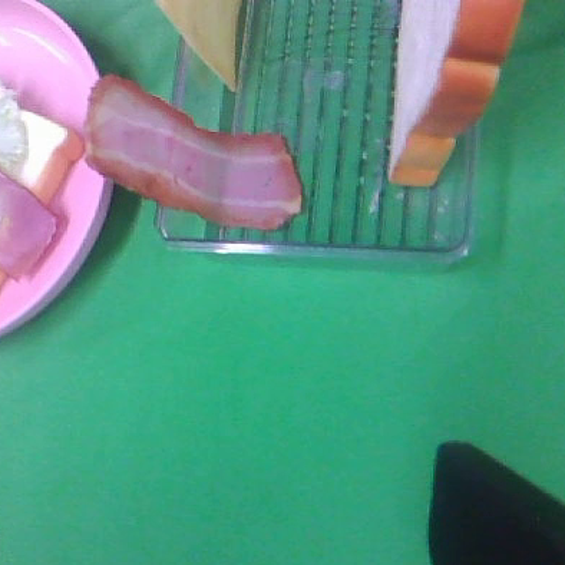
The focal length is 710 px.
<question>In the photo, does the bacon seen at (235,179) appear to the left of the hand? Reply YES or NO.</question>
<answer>NO</answer>
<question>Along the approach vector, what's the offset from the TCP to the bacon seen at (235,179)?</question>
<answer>approximately 255 mm</answer>
